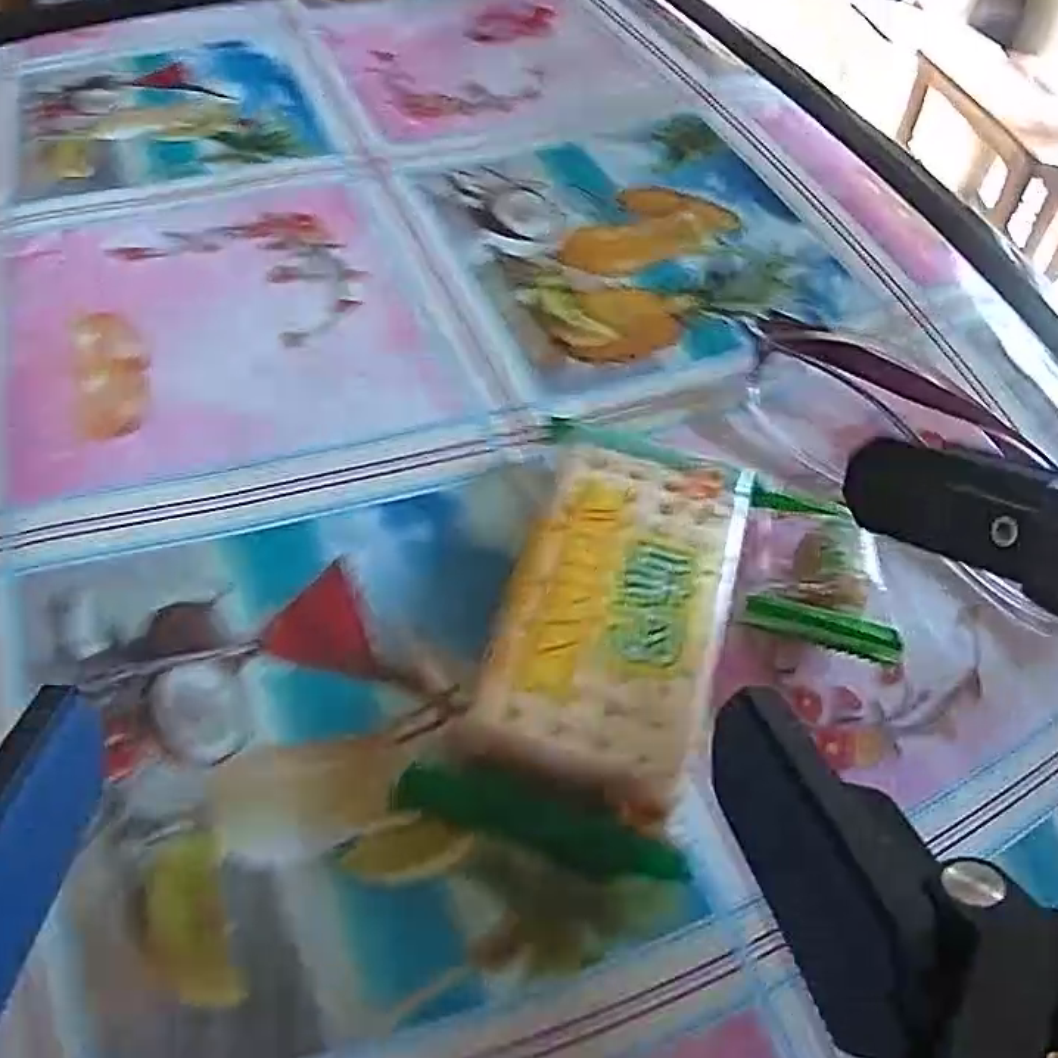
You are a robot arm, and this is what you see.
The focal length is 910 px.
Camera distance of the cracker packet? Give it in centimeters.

18.9 cm

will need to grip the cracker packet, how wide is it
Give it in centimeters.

4.9 cm

